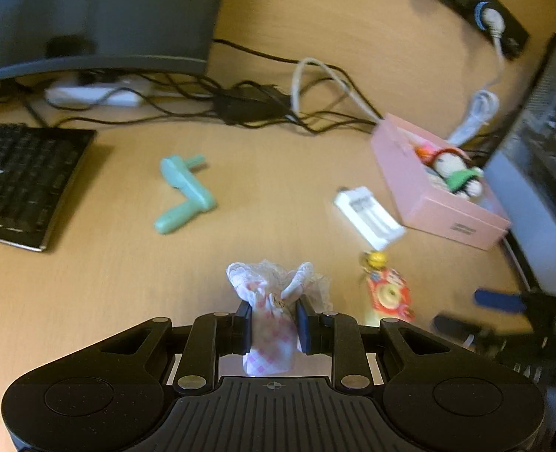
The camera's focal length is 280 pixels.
| depth difference (the spot at (x=371, y=48) farther than the spot at (x=298, y=385)) (centimeters) | 29.2 |
| the spot at (x=116, y=324) depth value (centimeters) | 15.6 |
| the spot at (x=405, y=100) depth value (centimeters) | 42.2 |
| range to the spot at (x=194, y=161) (centimeters) | 26.0 |
| the spot at (x=325, y=237) depth (from camera) (centimeters) | 27.0 |
| Euclidean distance the spot at (x=298, y=385) to the spot at (x=405, y=100) (centimeters) | 50.0 |
| Distance (the spot at (x=194, y=161), the spot at (x=492, y=303)) (centimeters) | 34.1 |
| point-to-point distance the spot at (x=116, y=324)–the spot at (x=325, y=237) (centimeters) | 20.0 |
